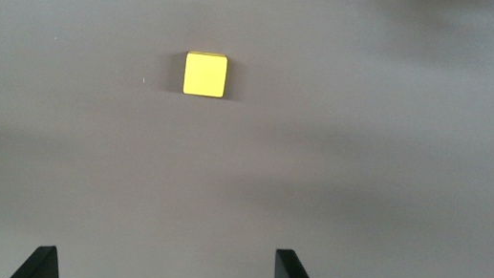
to get to the yellow block, which way does the gripper go and how far on each axis
(in meters) No need to be exact. Format: JSON Count right and down and forward as positive.
Answer: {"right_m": 0.03, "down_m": -0.09, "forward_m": 0.30}
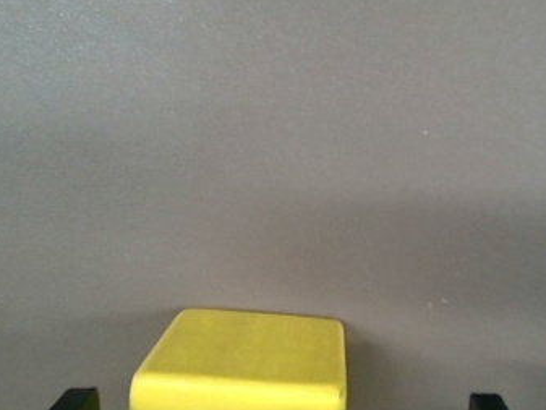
to get to the yellow block, which way does the gripper go and how far on each axis
(in meters) No need to be exact. Format: JSON Positive means right and down and forward.
Answer: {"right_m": -0.01, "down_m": -0.01, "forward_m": -0.02}
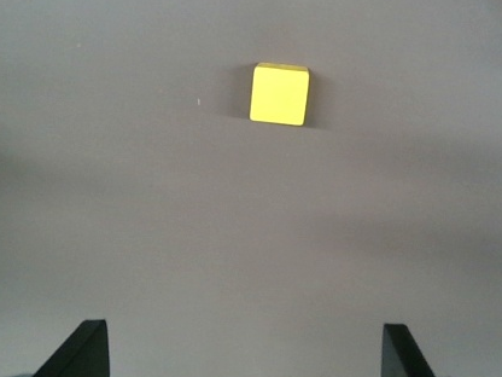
to get to the yellow block, which way does the gripper go and how far on each axis
(in meters) No need to be exact. Format: JSON Positive means right and down and forward.
Answer: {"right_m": 0.01, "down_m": -0.09, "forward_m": 0.27}
